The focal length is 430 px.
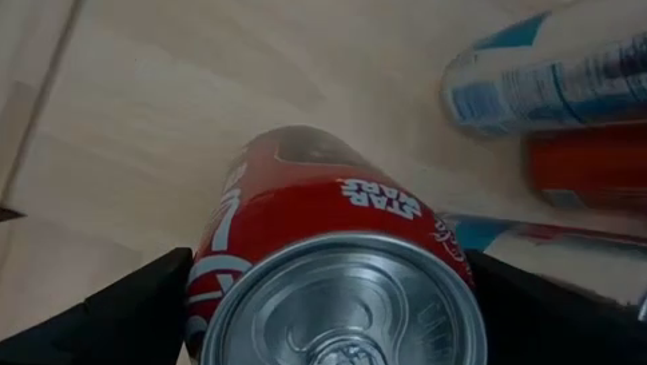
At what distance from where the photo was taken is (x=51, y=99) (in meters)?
0.193

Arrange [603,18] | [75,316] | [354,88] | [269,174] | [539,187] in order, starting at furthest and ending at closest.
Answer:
[539,187] > [354,88] > [603,18] > [269,174] > [75,316]

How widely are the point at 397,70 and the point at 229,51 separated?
0.302ft

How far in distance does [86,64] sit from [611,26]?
0.691 ft

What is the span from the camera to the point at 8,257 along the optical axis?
0.223 meters

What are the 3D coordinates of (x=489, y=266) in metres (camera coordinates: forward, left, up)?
(0.096, -0.036, -0.018)

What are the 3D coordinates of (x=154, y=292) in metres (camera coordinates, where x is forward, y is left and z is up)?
(0.077, 0.032, -0.020)

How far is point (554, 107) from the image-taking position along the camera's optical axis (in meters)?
0.184

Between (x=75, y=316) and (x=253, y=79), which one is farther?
(x=253, y=79)

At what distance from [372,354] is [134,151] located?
0.166m

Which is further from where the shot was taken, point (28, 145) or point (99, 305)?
point (28, 145)

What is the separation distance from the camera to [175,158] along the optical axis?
0.688ft

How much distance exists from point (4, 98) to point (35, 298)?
0.112 metres

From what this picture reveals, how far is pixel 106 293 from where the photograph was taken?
0.074 metres

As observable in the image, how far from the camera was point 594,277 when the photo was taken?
0.424 feet

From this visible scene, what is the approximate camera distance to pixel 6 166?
0.222 meters

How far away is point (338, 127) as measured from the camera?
0.234 metres

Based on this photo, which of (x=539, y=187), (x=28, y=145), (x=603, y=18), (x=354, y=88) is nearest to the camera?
(x=603, y=18)

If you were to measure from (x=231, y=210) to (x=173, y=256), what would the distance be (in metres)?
0.018

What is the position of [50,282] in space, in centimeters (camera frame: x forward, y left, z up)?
(23.0, 15.5, -5.7)

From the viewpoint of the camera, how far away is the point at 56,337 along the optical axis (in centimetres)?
5.8
